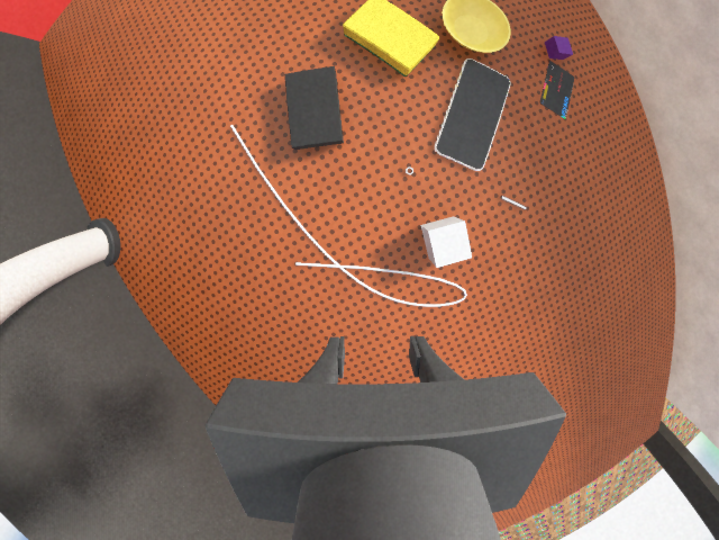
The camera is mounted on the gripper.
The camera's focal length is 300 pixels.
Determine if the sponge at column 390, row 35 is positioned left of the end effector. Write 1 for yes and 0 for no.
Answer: 0
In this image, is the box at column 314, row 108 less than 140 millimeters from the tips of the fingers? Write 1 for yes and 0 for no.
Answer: 0
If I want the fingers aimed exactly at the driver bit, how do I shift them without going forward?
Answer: 213 millimeters to the right, then 79 millimeters up
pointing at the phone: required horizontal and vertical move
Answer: 145 millimeters to the right, then 200 millimeters up
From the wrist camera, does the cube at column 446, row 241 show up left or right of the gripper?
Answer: right
